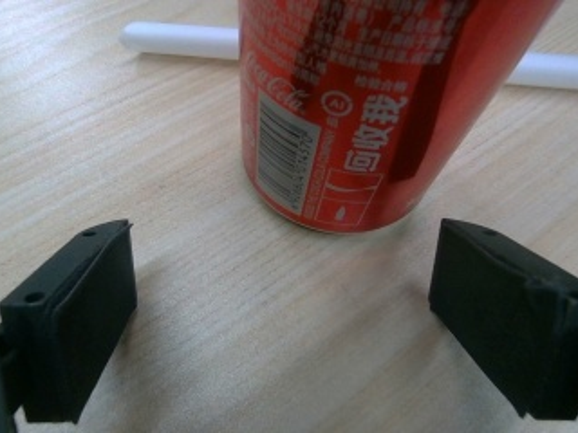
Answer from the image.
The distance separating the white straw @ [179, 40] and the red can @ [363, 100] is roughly 9.8 centimetres.
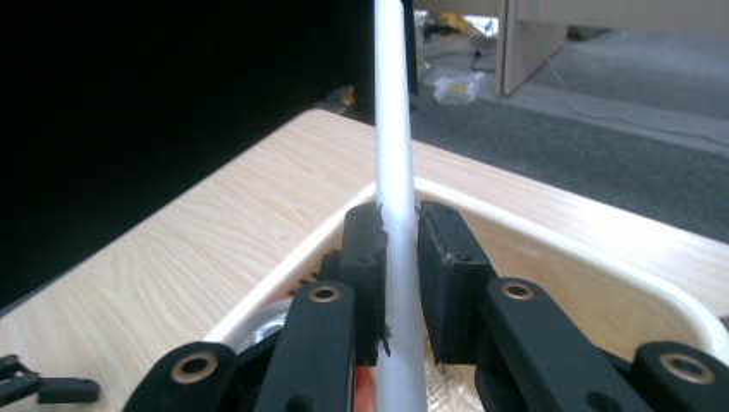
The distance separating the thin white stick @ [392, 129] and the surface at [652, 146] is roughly 164.0 centimetres.
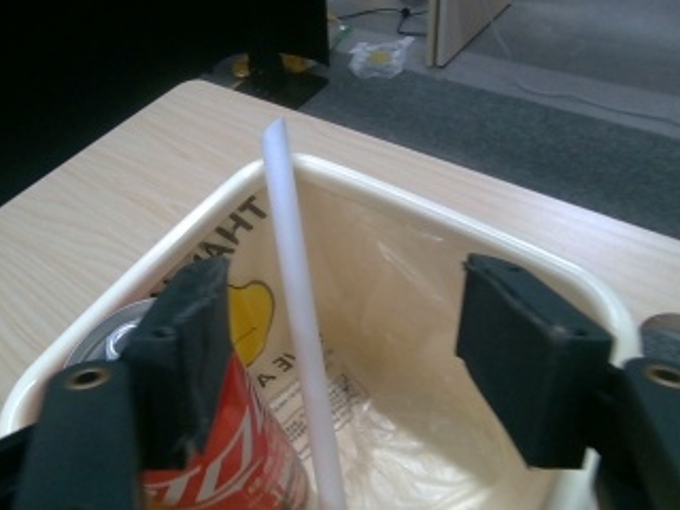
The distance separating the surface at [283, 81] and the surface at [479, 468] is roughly 169.6 centimetres.
